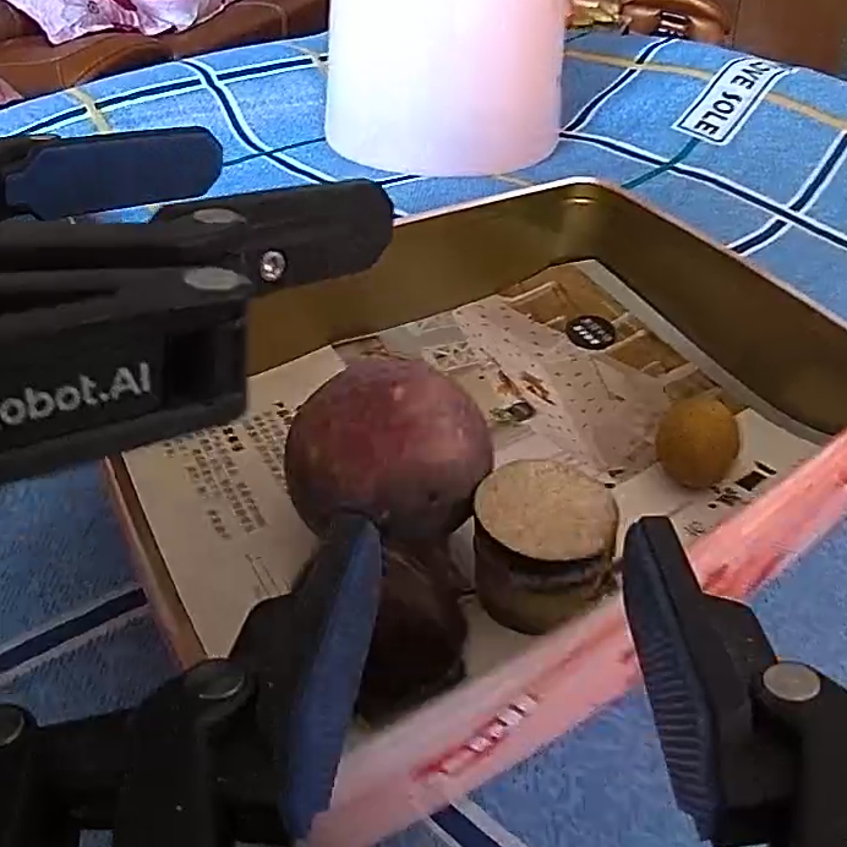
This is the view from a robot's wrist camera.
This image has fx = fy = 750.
Q1. Is the darker purple fruit at pixel (415, 633) to the left or right of the small yellow-brown fruit at pixel (697, 440) in the image?
A1. Left.

Q2. State which way the pink metal tin at pixel (782, 517) must move sideways for it to be horizontally centred in the photo.
A2. Left.

Q3. If you use the large purple fruit at pixel (387, 449) as a reference, is the small yellow-brown fruit at pixel (697, 440) on the left or the right in the photo?
A3. Right.

Q4. The darker purple fruit at pixel (415, 633) stays where it is. Does the small yellow-brown fruit at pixel (697, 440) need to move up or down in the image to get there?
A4. Down.

Q5. To land on the darker purple fruit at pixel (415, 633), should the large purple fruit at pixel (387, 449) move up or down on screen?
A5. Down.

